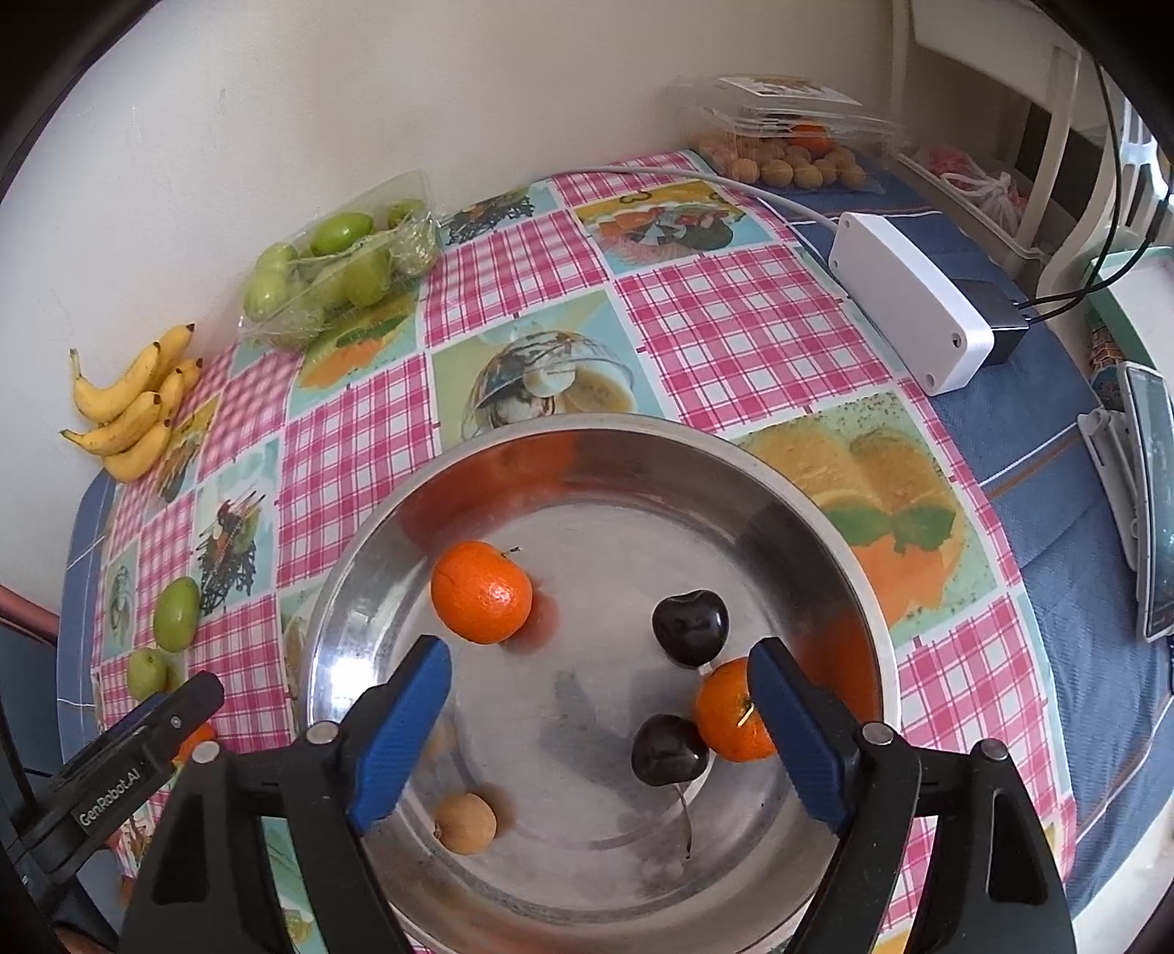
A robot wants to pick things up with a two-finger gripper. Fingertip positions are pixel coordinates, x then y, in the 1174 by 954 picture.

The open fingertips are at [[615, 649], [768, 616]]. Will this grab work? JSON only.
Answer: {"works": true}

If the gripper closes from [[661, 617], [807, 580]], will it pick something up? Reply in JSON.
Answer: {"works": false, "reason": "finger_hits_object"}

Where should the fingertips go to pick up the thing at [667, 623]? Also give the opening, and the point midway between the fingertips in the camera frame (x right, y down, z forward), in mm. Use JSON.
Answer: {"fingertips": [[627, 620], [751, 642]], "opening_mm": 49, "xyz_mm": [36, 44, 167]}

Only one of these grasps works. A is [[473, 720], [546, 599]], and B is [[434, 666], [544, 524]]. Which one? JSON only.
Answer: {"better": "B", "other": "slips"}

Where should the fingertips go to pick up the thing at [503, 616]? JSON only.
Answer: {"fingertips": [[462, 663], [524, 538]]}

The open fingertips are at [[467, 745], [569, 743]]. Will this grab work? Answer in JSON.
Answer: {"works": false, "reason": "misses"}

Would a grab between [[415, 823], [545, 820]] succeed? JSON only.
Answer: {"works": true}

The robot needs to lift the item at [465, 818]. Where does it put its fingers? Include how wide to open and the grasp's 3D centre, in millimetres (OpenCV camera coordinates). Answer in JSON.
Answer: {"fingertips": [[430, 818], [523, 819]], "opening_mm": 44, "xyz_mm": [-50, 125, 151]}

